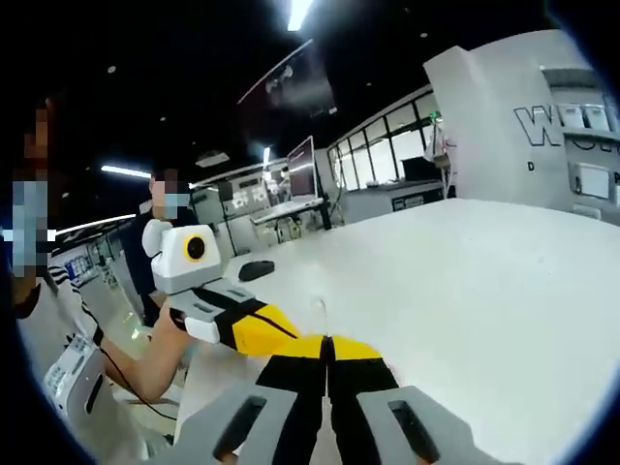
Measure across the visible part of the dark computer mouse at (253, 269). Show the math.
True size ≈ 10.1 cm
Edge pixels: (238, 276), (274, 262)
Apparent size = sqrt((274 - 238)^2 + (276 - 262)^2) = 39 px
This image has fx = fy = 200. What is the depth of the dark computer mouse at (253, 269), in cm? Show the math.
Depth = focal length * true size / apparent size = 200 * 10.1 / 39 = 51.8 cm
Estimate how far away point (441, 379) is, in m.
0.14
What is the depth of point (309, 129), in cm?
69.9
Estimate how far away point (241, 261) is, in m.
0.68
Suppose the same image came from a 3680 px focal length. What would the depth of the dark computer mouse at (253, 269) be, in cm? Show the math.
Depth = focal length * true size / apparent size = 3680 * 10.1 / 39 = 953.0 cm
